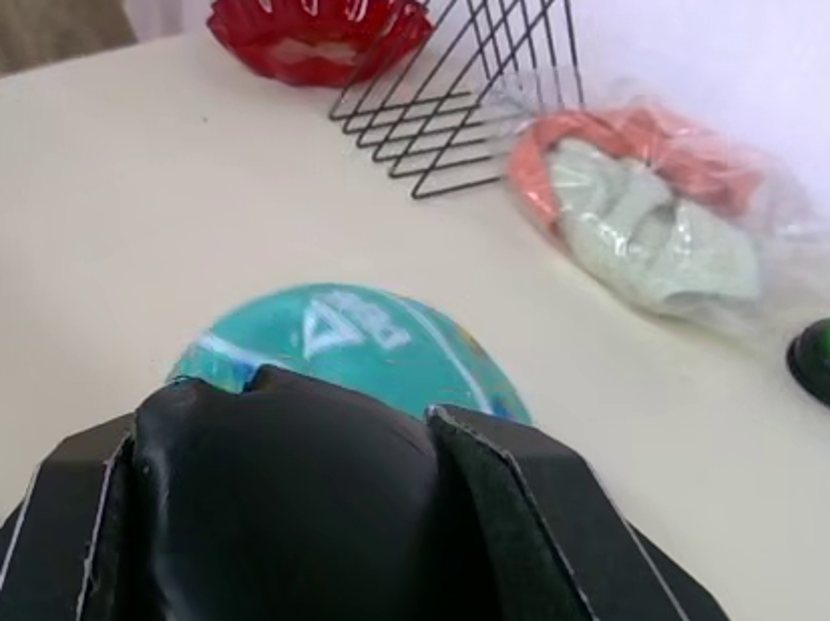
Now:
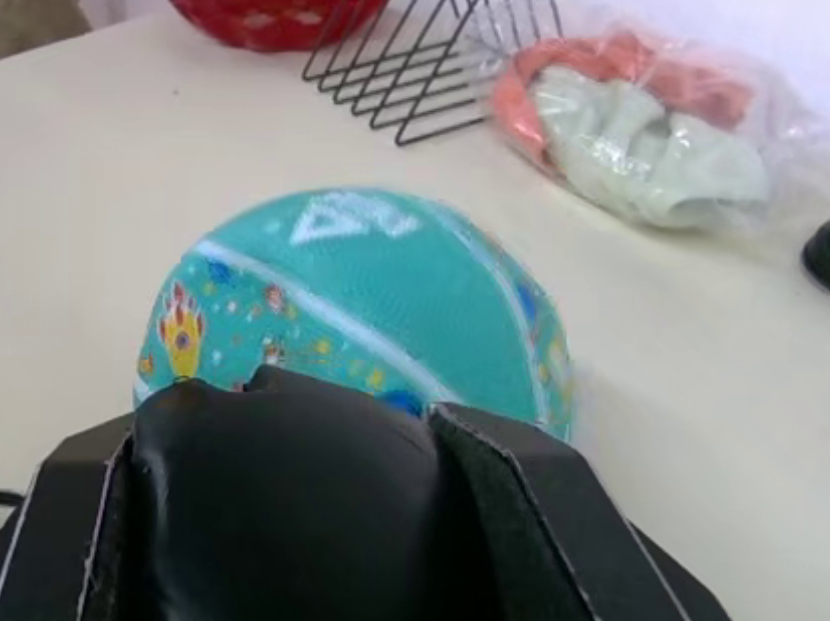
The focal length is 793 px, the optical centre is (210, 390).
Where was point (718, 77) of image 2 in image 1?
[726, 170]
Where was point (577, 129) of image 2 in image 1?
[587, 206]
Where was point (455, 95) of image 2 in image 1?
[477, 149]
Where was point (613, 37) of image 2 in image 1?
[632, 114]
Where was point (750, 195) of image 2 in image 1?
[742, 294]
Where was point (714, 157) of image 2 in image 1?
[711, 252]
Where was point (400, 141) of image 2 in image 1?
[417, 194]
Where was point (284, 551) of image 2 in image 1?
on the gripper
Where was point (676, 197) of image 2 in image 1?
[672, 289]
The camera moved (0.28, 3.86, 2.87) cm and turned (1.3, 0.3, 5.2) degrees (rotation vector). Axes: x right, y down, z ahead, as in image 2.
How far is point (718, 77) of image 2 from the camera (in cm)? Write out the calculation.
In image 1: (726, 170)
Lens distortion: too large to triangulate
Estimated depth ≈ 57.7 cm
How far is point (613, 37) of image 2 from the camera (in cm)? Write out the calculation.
In image 1: (632, 114)
Lens distortion: too large to triangulate
Estimated depth ≈ 61.1 cm
